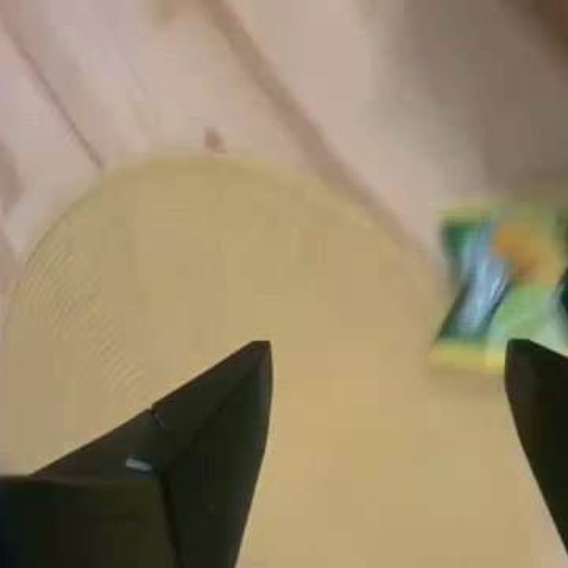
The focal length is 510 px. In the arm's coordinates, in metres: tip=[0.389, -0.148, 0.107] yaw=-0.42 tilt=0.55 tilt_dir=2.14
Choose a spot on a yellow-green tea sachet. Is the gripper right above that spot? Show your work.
Yellow-green tea sachet: pixel (541, 284)
Where the gripper would land: (503, 311)
Error right in the picture ≈ 0.014 m
Error up in the picture ≈ 0.012 m
Picture right, in the arm's axes = (cos(yaw), sin(yaw)) = (cos(-0.42), sin(-0.42)) = (0.913, -0.408)
Picture up, in the arm's axes = (-sin(yaw), cos(yaw)) = (0.408, 0.913)
Move = error right × picture right + error up × picture up = 0.014 × (0.913, -0.408) + 0.012 × (0.408, 0.913) = (0.018, 0.005) m
Goal = tip + move = (0.389, -0.148) + (0.018, 0.005) = (0.407, -0.143) m
Distance to move = √(0.018² + 0.005²) = 0.019 m
Lined up (within 0.02 m)? 0.019 < 0.02, so yes
